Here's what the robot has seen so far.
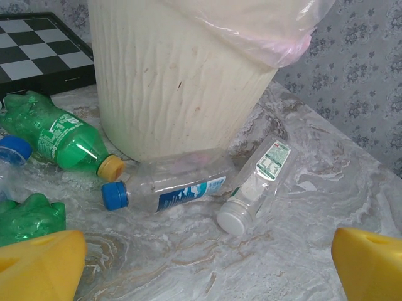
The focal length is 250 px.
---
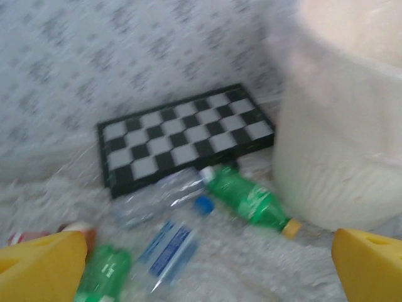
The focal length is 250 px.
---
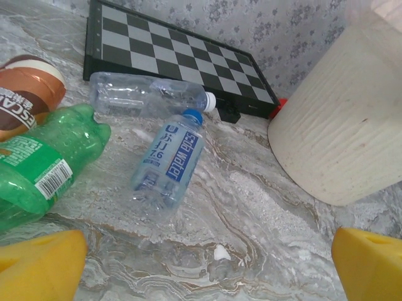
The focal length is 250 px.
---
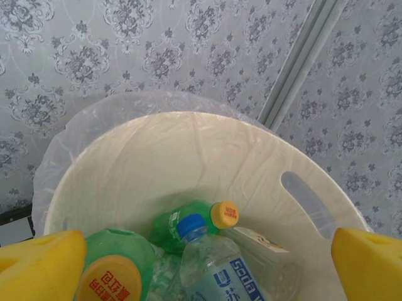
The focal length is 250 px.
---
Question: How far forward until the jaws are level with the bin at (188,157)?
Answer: Around 0.216 metres

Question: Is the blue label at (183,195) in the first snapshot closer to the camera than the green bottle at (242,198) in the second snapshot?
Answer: Yes

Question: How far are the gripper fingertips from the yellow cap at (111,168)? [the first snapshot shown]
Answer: Around 0.221 metres

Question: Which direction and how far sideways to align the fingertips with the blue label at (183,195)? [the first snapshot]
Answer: 0.027 metres left

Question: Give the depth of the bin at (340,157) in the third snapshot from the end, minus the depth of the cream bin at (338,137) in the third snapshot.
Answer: -0.086 metres

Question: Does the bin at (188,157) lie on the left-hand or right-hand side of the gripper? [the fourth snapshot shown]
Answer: Left

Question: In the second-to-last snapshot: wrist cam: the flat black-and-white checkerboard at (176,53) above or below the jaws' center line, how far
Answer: 0.041 metres up

